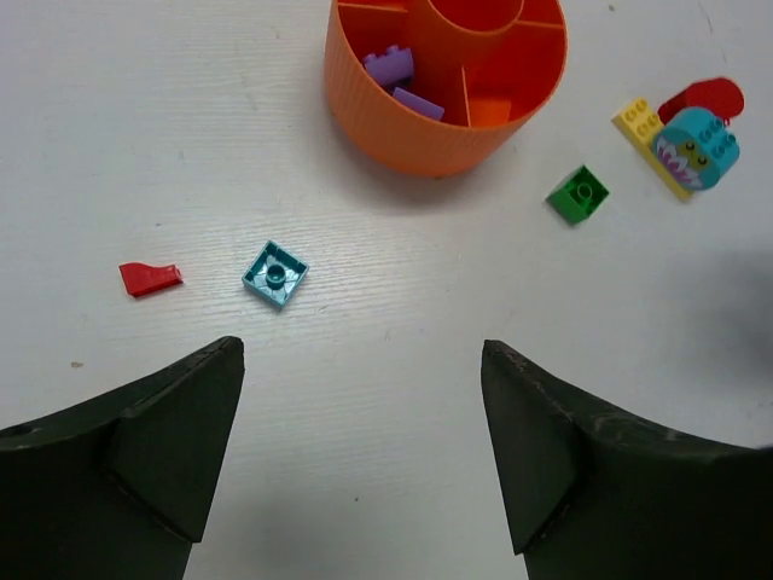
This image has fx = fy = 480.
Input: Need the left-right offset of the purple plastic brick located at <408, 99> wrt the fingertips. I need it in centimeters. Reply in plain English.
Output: Laterally, the purple plastic brick located at <408, 99> lies away from the gripper tips by 2.2 centimeters right.
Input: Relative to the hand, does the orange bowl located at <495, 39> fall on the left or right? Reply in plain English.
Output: Measured against the claw, the orange bowl located at <495, 39> lies right.
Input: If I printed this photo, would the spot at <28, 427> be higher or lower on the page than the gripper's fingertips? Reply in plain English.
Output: The spot at <28, 427> is lower in the photo.
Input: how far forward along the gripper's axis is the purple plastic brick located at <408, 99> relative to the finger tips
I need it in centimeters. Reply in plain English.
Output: Moving straight along its axis, the tool tip reaches the level of the purple plastic brick located at <408, 99> after 18.2 centimeters.
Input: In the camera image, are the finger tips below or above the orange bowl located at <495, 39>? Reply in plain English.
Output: The finger tips appear below the orange bowl located at <495, 39> in the camera image.
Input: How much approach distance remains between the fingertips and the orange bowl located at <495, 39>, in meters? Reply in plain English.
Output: The forward offset of the orange bowl located at <495, 39> from the gripper's fingertips along the tool axis is 0.195 meters.
